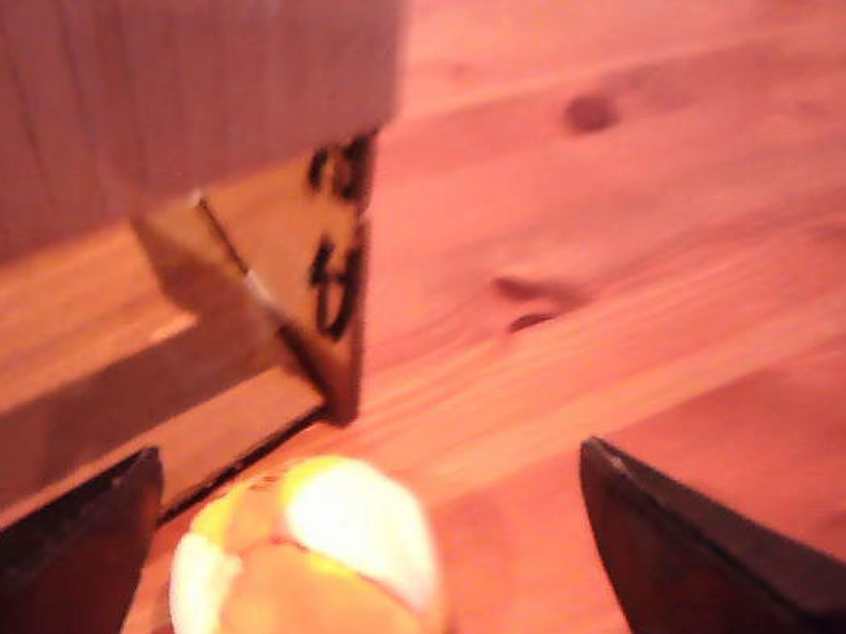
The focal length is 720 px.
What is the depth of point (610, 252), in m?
0.284
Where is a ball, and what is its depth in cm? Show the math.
Position in the image: (309, 580)
Edges: (172, 569), (439, 569)
Span in pixels = 439 - 172 = 267 px
Real span: about 5.7 cm
Depth = focal length * real span / span in pixels = 720 * 5.7 / 267 = 15.4 cm
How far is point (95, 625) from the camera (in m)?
0.102
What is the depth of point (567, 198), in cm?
30.9
